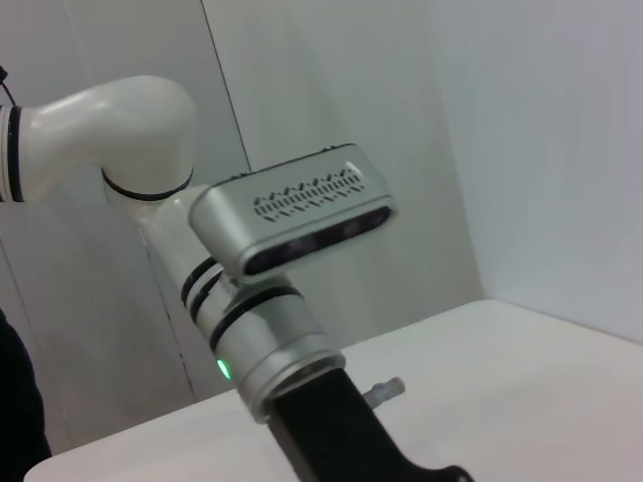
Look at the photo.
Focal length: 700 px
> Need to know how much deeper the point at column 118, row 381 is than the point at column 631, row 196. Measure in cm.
127
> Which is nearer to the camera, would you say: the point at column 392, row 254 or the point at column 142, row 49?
point at column 392, row 254
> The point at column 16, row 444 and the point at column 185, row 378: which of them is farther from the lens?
point at column 185, row 378
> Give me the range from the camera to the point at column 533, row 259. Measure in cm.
80
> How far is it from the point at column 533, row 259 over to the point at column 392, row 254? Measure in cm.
58
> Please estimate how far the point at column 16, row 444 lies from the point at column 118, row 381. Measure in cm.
49
